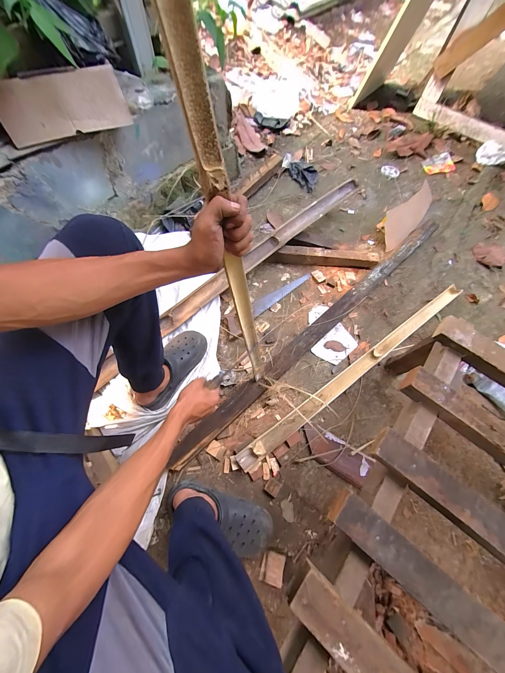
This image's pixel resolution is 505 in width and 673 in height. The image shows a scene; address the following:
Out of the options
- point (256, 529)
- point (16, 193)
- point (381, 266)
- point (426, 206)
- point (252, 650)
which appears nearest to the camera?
point (252, 650)

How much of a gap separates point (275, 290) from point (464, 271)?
84.1 centimetres

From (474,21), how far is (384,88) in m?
0.483

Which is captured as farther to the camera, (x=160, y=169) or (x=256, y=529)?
(x=160, y=169)

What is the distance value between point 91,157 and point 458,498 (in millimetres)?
1268

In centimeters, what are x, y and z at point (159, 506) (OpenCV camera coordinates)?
(-25.3, 46.4, 64.8)

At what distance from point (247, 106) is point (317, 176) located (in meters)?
0.617

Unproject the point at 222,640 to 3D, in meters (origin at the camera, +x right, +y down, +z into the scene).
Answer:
(-0.033, 0.330, 0.257)

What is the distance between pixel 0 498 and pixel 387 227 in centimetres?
138.0

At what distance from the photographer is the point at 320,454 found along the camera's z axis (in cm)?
69.5

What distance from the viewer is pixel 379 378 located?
81.1 centimetres

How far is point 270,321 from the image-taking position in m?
0.881

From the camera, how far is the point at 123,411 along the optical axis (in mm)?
712

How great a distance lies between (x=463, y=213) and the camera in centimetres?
118.2

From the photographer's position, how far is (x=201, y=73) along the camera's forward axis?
0.693 ft

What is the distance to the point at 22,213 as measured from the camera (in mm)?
688

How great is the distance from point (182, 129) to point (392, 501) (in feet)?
4.329

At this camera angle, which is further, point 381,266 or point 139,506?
point 381,266

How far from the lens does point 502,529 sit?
0.387 meters

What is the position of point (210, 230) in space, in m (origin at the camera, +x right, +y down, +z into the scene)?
(-0.052, -0.131, 0.291)

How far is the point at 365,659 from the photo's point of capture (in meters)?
0.314

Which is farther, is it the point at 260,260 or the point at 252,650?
the point at 260,260

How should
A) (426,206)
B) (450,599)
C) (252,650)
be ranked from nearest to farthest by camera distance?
(252,650) → (450,599) → (426,206)
